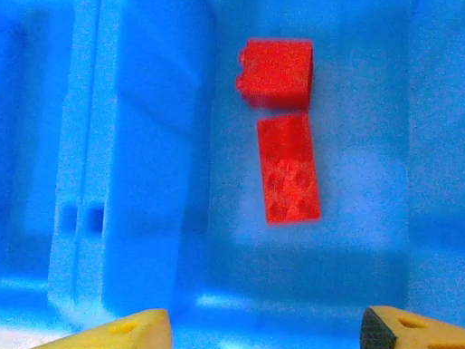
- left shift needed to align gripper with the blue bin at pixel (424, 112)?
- No.
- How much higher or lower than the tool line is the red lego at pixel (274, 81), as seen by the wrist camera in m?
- Up 0.040 meters.
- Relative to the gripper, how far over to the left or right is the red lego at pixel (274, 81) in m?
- Right 0.006 meters.
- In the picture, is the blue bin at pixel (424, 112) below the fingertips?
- No.
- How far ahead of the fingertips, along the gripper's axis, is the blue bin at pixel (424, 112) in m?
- Approximately 0.124 meters.
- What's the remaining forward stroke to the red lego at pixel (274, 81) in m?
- Approximately 0.145 meters.
